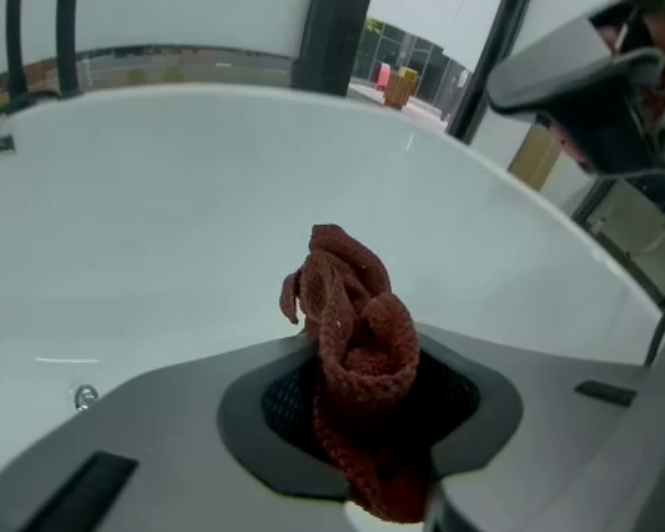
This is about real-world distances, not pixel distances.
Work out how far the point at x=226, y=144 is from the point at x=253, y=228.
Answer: 136 millimetres.
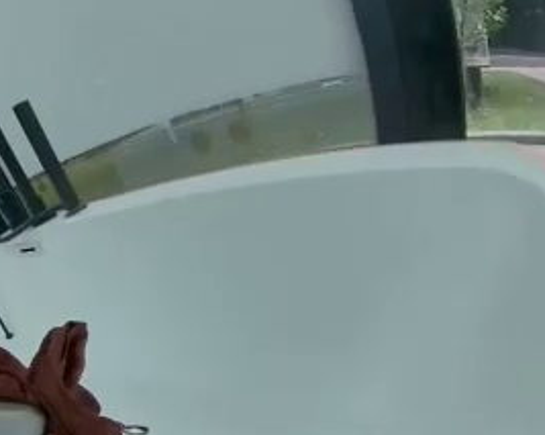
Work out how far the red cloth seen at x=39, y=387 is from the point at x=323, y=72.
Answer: 749 millimetres.
